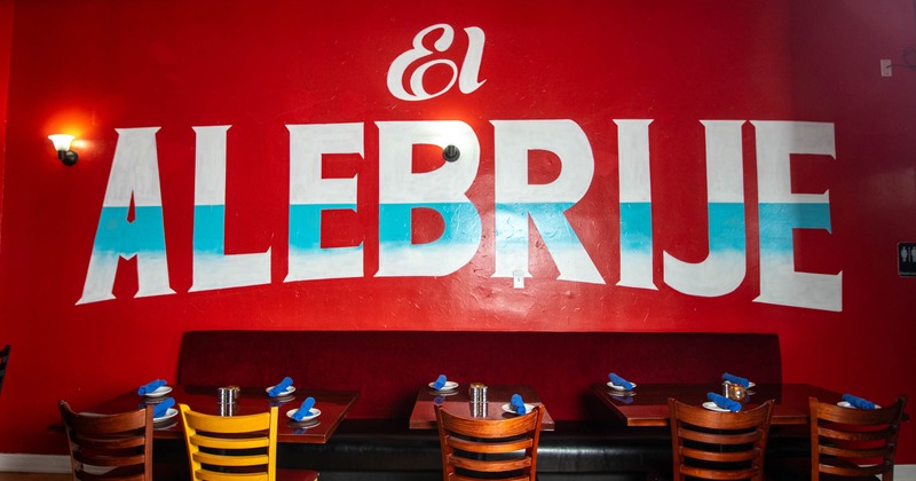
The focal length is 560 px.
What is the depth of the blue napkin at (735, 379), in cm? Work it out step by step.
Endpoints: (721, 375), (752, 385)
Physical span ≈ 18.8 cm
Span in the image = √((752 − 721)² + (385 − 375)²) = 33 px
Depth = focal length × physical span ÷ span in the image = 560 × 18.8 ÷ 33 = 319.0 cm
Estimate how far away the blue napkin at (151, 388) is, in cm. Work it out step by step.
Endpoints: (137, 393), (165, 381)
Physical span ≈ 17.7 cm
Span in the image = √((165 − 137)² + (393 − 381)²) = 30 px
Depth = focal length × physical span ÷ span in the image = 560 × 17.7 ÷ 30 = 330.4 cm
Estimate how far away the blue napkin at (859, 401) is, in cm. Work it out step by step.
Endpoints: (842, 398), (875, 407)
Physical span ≈ 17.9 cm
Span in the image = √((875 − 842)² + (407 − 398)²) = 34 px
Depth = focal length × physical span ÷ span in the image = 560 × 17.9 ÷ 34 = 294.8 cm
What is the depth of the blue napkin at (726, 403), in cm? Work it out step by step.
Endpoints: (706, 395), (741, 409)
Physical span ≈ 18.7 cm
Span in the image = √((741 − 706)² + (409 − 395)²) = 38 px
Depth = focal length × physical span ÷ span in the image = 560 × 18.7 ÷ 38 = 275.6 cm
